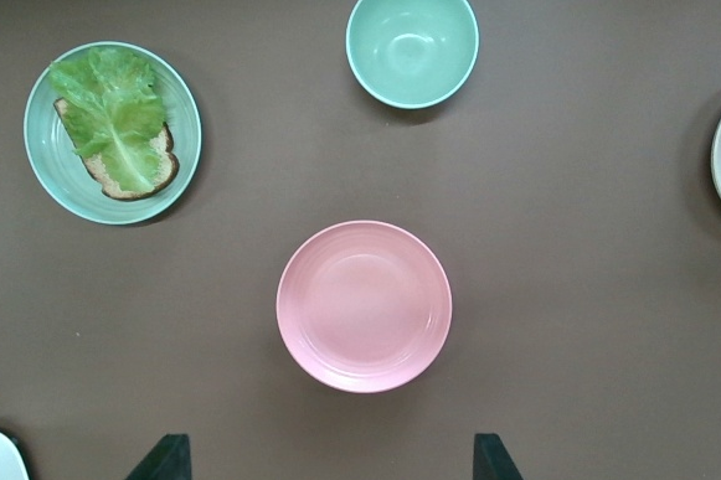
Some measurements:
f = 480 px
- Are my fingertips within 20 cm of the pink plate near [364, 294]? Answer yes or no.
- No
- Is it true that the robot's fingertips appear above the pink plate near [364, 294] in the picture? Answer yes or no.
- No
